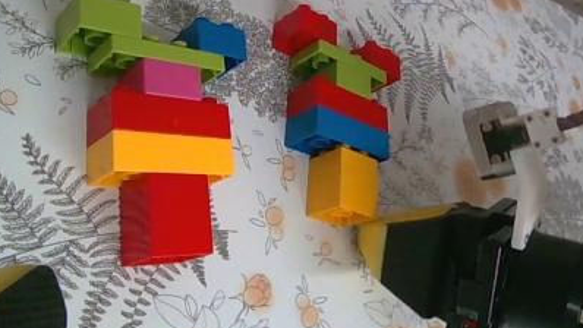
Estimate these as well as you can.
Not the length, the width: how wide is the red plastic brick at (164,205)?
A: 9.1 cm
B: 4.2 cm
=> B: 4.2 cm
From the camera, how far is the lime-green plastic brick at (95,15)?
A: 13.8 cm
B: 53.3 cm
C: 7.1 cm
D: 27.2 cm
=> D: 27.2 cm
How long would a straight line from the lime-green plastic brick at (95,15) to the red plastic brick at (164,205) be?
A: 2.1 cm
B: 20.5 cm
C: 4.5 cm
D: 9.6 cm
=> D: 9.6 cm
